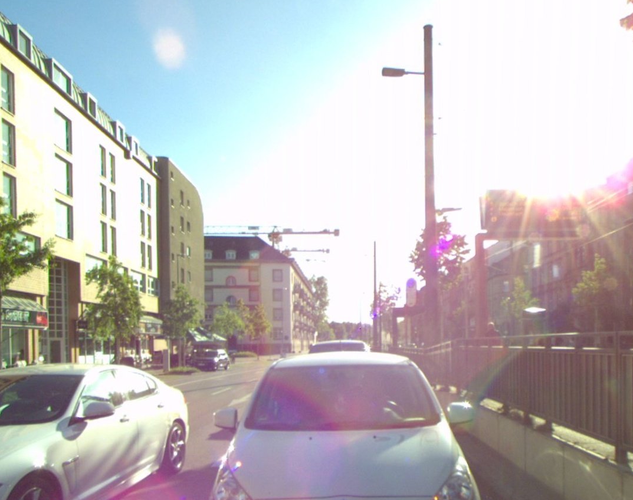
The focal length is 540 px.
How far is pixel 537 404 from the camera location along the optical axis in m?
5.23

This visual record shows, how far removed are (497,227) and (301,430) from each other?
5386mm

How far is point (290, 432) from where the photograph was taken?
4656 mm

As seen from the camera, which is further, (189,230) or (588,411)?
(189,230)

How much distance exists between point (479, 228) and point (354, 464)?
6399 mm

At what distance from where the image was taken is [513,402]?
18.6ft

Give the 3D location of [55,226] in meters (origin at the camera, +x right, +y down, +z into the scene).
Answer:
(-15.56, -1.17, 33.97)

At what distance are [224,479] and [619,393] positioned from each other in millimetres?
2784

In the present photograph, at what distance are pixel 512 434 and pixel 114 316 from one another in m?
24.7

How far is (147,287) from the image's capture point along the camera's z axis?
1905 inches

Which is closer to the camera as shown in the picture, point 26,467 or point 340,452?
point 340,452

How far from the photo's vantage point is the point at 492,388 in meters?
6.96

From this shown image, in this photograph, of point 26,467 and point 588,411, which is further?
point 588,411

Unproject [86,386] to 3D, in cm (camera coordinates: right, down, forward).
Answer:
(-228, 137, 531)

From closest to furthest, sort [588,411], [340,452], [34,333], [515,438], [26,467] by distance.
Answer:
[340,452], [26,467], [588,411], [515,438], [34,333]

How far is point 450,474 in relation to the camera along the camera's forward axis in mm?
3048

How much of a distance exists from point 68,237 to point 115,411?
36940mm

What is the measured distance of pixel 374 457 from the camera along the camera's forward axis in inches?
130

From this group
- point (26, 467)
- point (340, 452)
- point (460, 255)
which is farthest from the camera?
point (460, 255)

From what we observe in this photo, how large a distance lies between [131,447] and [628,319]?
55082mm

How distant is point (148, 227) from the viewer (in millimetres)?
49515

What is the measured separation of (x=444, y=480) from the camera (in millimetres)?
2882

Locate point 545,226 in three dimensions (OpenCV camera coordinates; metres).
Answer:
(3.66, -0.34, 8.54)
